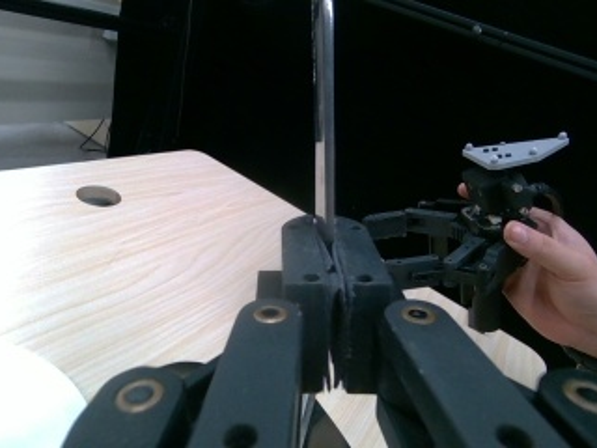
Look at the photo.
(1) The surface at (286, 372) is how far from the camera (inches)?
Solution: 2.2 inches.
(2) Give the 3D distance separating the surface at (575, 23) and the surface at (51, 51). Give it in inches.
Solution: 61.6 inches.
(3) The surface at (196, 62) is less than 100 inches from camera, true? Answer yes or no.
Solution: Yes.
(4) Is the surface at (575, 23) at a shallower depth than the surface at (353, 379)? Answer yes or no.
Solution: No.
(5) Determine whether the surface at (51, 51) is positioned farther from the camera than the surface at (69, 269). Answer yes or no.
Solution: Yes.
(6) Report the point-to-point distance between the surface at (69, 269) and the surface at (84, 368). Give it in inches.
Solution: 4.2 inches.
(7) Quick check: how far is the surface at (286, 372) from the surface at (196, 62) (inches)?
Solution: 57.4 inches.
